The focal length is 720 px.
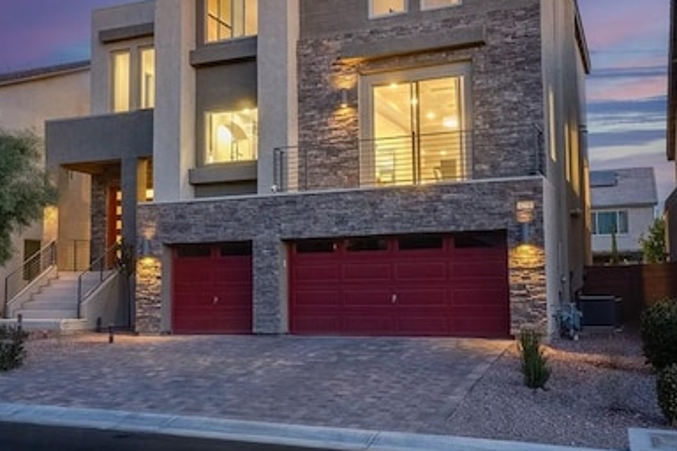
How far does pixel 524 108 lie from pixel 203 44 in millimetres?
9211

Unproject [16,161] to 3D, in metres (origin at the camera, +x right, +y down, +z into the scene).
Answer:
(-7.06, -1.41, 15.88)

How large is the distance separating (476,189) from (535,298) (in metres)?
2.73

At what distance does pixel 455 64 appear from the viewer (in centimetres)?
1808

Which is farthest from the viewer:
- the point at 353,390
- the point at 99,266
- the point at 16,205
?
the point at 99,266

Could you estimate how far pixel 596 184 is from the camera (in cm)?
4875

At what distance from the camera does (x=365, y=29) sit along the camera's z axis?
18.8 m

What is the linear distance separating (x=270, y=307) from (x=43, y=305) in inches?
304

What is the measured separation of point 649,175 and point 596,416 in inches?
1728

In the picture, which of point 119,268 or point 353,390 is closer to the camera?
point 353,390

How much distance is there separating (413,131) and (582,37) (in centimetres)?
1280

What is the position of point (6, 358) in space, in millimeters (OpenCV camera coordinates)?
(-6334, 2539, 13768)

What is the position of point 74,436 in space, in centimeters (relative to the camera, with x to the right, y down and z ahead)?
(-331, 265, 906)

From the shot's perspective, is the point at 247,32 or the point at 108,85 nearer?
the point at 247,32

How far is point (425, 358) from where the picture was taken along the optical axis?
1367 cm

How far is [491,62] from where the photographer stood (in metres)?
17.6

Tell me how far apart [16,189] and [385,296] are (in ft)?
28.3

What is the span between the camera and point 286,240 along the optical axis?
59.3 feet

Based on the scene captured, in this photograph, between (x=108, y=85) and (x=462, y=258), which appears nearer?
(x=462, y=258)

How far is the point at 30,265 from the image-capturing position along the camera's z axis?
81.4 feet

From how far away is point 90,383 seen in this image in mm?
12405

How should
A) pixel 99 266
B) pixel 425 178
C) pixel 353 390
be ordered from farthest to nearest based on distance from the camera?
pixel 99 266 > pixel 425 178 > pixel 353 390

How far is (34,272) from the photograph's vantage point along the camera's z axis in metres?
24.7
